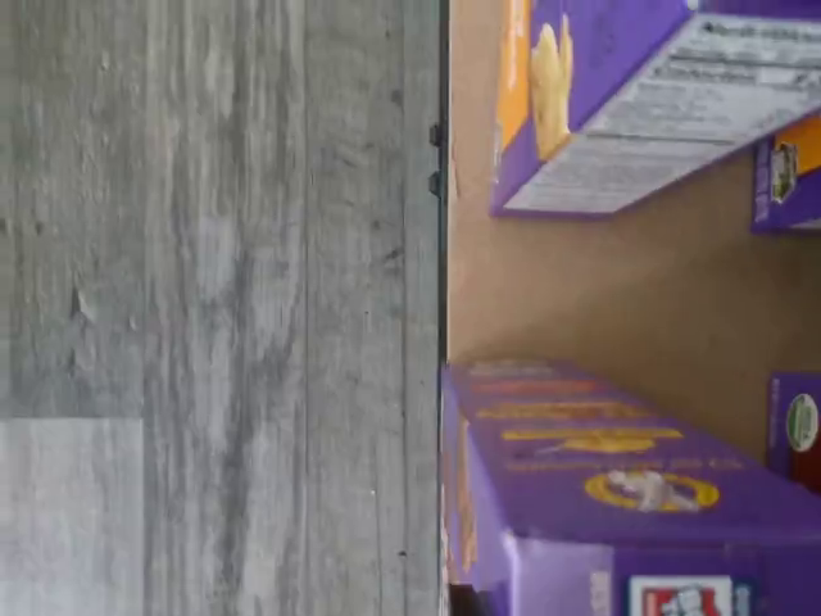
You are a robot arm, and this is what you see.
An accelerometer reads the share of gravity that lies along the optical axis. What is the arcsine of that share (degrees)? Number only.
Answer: 88
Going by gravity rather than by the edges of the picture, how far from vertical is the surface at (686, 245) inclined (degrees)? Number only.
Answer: 90
